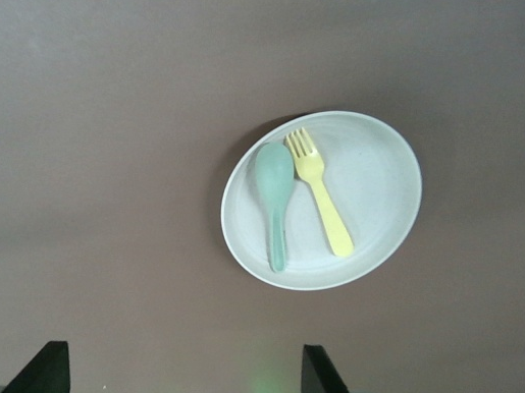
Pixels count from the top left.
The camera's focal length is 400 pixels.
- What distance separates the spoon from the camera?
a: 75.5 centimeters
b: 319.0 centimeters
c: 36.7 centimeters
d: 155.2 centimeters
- c
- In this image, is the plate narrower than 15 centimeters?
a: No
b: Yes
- a
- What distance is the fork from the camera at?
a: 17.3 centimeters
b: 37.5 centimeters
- b
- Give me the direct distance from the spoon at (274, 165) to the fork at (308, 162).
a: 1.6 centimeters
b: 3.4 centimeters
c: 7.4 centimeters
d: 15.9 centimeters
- b
